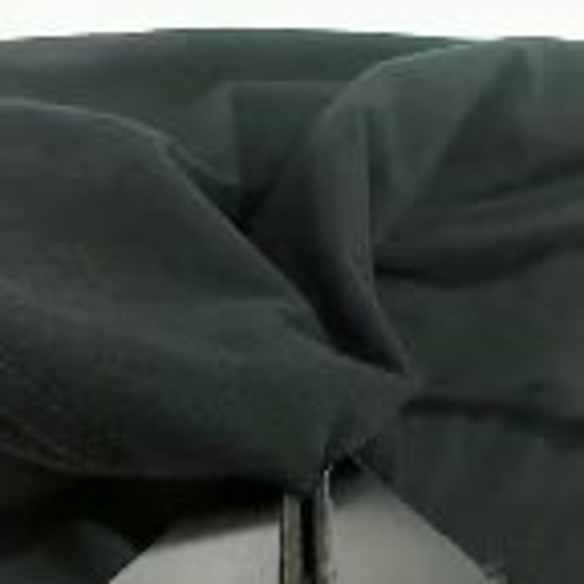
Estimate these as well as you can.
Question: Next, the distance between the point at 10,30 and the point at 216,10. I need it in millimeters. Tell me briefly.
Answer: About 64 millimeters, straight-line.

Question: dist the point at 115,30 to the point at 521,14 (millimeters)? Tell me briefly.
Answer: Close to 163 millimeters.

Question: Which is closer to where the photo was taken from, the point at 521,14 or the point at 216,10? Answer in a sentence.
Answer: I'd say the point at 216,10.

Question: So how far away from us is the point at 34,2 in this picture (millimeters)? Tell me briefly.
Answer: Roughly 267 millimeters.

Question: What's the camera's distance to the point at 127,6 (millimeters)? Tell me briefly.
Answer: Depth: 282 millimeters.

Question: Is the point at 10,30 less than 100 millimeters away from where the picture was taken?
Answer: No.

